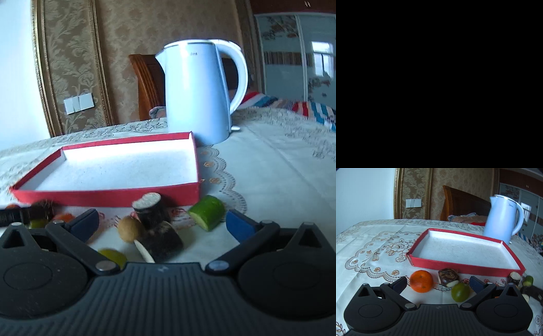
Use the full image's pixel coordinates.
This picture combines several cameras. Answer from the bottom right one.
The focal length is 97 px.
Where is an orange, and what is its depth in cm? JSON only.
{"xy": [421, 281], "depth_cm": 15.8}
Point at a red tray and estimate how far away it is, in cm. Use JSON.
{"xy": [467, 267], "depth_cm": 20.4}
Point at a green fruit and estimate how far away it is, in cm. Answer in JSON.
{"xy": [460, 291], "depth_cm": 14.8}
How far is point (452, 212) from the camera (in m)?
1.179
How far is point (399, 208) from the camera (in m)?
0.807
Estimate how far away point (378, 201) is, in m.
0.686
